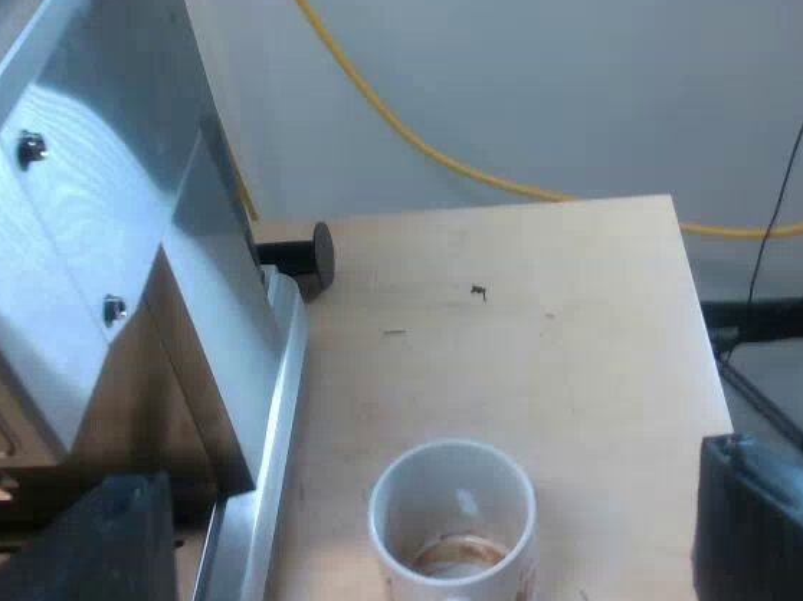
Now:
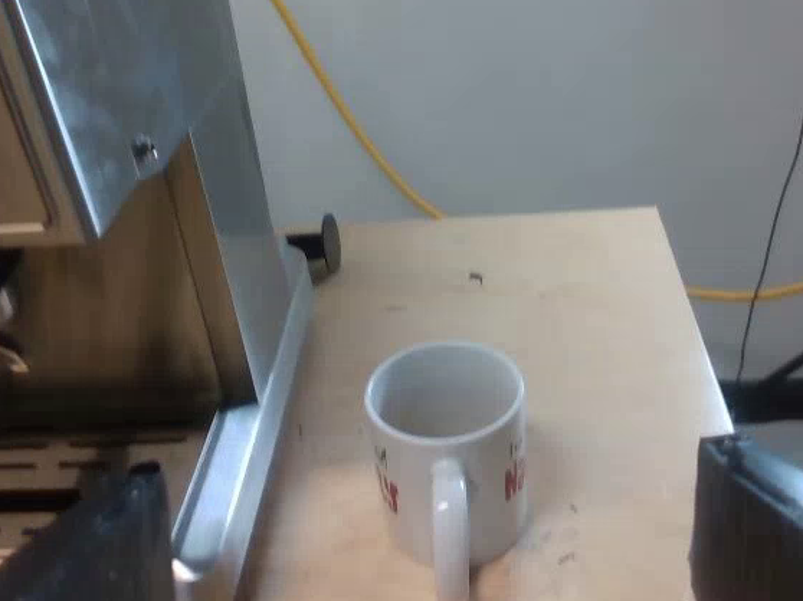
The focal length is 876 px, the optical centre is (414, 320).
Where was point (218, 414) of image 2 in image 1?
[215, 510]
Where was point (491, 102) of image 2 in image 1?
[490, 31]
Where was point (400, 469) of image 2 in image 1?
[407, 596]
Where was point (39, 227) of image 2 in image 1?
[3, 455]
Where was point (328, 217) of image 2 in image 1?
[320, 227]
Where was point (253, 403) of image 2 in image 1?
[251, 491]
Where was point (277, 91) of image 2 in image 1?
[258, 23]
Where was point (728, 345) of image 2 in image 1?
[739, 271]
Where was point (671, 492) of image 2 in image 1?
[686, 575]
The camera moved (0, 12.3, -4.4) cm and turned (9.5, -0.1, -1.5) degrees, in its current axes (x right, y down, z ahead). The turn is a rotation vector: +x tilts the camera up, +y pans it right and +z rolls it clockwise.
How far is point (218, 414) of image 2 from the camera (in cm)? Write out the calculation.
In image 1: (215, 510)
Lens distortion: small
Without the rotation = (215, 510) rotated by (-9.5, 0.1, 1.5) degrees = (199, 663)
Disparity in y = 663 - 414 = 249 px
Pixels from centre = 663 - 320 = 343 px
Depth = (focal length * move down - pixels from centre * move ahead) / disparity = (876 * 12.3 - 343 * (-4.4)) / 249 = (10774.8 - (-1509.2)) / 249 = 12284 / 249 = 49.3 cm
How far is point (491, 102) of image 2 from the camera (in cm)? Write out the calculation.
In image 1: (490, 31)
Lens distortion: small
Without the rotation = (490, 31) rotated by (-9.5, 0.1, 1.5) degrees = (494, 187)
Disparity in y = 187 - 102 = 85 px
Pixels from centre = 187 - 320 = -133 px
Depth = (focal length * move down - pixels from centre * move ahead) / disparity = (876 * 12.3 - (-133) * (-4.4)) / 85 = (10774.8 - 585.2) / 85 = 10189.6 / 85 = 119.9 cm
